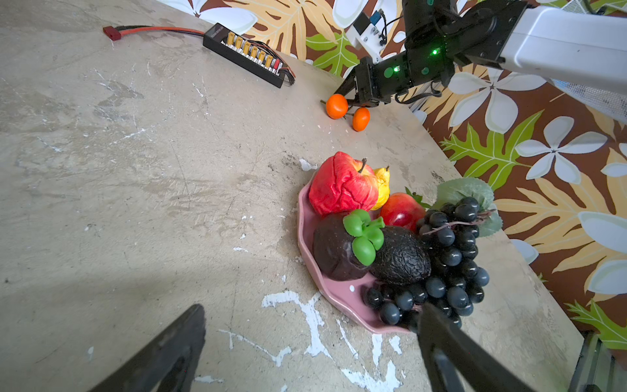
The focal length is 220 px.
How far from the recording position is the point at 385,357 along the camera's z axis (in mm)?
216

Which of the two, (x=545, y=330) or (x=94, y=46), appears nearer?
(x=94, y=46)

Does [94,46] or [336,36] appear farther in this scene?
[336,36]

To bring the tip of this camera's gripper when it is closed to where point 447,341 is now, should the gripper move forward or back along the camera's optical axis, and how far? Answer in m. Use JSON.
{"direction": "back", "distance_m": 0.019}

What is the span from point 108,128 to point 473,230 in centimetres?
36.2

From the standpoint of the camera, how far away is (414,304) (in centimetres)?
21.2

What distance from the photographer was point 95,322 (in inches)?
5.31

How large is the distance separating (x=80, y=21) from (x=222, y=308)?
355 mm

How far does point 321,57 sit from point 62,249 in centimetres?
60.9

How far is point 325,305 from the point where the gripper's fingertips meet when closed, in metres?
0.131

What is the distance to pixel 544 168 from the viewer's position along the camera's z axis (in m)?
0.551

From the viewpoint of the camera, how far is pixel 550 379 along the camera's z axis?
0.323m

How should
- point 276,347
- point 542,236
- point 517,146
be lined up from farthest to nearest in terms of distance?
point 517,146 > point 542,236 > point 276,347

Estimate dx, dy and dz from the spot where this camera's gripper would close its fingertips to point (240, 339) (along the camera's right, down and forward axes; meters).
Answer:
(-0.054, 0.052, 0.071)

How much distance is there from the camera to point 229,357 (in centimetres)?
15.7

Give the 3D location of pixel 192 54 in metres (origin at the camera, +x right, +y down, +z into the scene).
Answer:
(-0.180, -0.198, 0.333)

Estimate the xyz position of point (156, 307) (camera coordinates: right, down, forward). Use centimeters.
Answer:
(-10.8, 7.4, 15.2)

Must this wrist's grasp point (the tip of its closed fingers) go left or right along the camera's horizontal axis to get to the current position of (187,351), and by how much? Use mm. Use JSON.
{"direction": "left", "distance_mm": 46}

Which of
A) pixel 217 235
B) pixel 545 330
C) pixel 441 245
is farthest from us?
pixel 545 330

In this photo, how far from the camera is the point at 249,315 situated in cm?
17.8

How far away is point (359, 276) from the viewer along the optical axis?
7.88 inches

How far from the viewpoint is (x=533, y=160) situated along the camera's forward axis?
56.8 cm

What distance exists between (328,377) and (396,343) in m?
0.090

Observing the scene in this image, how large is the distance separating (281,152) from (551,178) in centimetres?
67.5

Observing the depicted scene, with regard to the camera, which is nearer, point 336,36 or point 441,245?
point 441,245

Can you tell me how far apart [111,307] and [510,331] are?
19.59 inches

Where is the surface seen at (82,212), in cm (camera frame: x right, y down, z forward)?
(-16.9, 1.3, 16.2)
